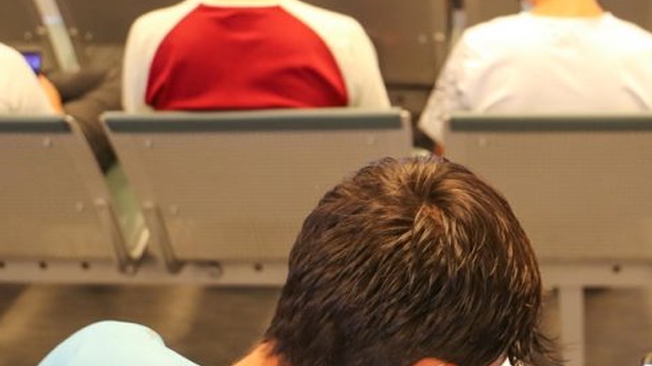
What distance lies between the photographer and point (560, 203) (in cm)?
207

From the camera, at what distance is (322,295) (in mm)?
904

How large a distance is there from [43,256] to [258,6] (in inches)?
30.9

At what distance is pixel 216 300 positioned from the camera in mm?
2888

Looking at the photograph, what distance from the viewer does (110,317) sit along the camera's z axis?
2836 millimetres

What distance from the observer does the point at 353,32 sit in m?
2.33

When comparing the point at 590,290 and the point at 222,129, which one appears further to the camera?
the point at 590,290

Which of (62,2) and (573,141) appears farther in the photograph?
(62,2)

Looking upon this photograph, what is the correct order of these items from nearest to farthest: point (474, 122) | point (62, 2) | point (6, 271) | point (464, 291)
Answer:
point (464, 291) < point (474, 122) < point (6, 271) < point (62, 2)

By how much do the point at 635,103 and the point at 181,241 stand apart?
1119 millimetres

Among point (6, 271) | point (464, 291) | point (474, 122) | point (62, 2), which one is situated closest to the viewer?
point (464, 291)

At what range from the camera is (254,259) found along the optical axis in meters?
2.30

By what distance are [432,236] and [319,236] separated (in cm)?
12

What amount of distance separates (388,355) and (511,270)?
0.14m

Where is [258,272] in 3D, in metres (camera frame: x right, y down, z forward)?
(-0.16, 0.22, 2.33)

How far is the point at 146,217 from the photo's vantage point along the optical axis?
2.23 meters

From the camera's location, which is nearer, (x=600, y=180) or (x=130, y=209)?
(x=600, y=180)

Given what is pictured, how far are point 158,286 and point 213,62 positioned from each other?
95 centimetres

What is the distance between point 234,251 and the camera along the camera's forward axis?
2274 millimetres

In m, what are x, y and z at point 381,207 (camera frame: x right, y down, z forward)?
(0.05, 0.02, 0.91)

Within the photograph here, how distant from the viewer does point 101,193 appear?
2.18 m

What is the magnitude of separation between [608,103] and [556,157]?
33 centimetres

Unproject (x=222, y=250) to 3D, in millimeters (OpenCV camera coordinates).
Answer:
(-241, 159, 2275)
